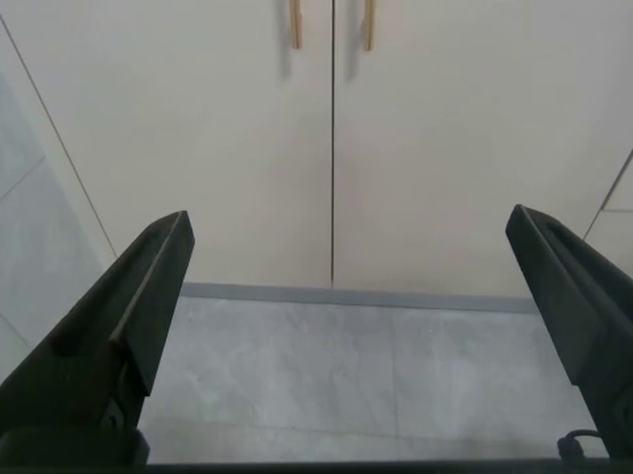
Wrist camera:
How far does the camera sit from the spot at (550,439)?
70.9 cm

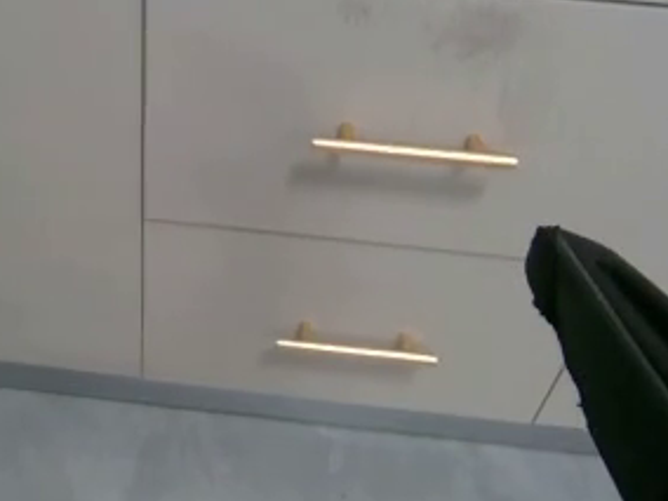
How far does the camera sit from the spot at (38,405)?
83.0 cm

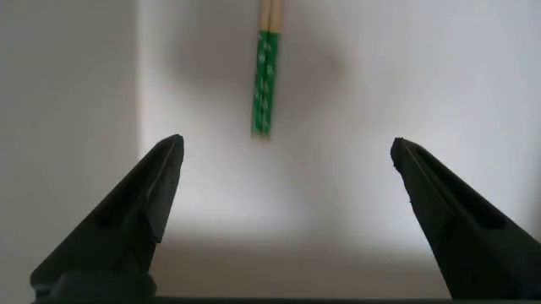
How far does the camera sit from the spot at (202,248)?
23.2 cm

